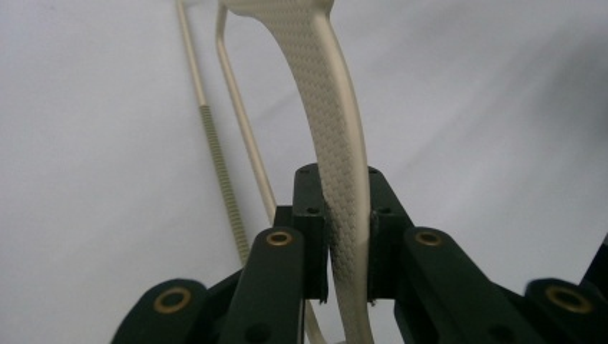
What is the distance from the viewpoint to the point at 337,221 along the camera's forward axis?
83 millimetres

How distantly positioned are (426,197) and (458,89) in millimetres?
95

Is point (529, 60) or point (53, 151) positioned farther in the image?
point (529, 60)

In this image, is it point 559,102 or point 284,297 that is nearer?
point 284,297

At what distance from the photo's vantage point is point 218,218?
17.7 cm

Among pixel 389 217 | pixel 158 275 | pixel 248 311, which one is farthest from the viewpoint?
pixel 158 275

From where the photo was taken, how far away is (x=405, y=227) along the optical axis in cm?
7.5

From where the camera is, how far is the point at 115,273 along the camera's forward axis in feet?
0.530

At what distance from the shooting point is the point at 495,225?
181 mm

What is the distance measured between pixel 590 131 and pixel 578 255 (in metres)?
0.098

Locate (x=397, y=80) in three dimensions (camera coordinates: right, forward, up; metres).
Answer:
(0.070, 0.231, 0.068)

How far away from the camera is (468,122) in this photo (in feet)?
0.706

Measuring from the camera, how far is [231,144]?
200 millimetres

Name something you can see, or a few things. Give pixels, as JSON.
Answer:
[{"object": "curved shoulder", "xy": [337, 144]}]

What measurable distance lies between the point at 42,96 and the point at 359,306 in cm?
24.9

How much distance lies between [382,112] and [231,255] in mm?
136

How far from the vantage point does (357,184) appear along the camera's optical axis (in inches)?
3.00

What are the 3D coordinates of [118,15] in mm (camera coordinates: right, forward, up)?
(-152, 252, 129)
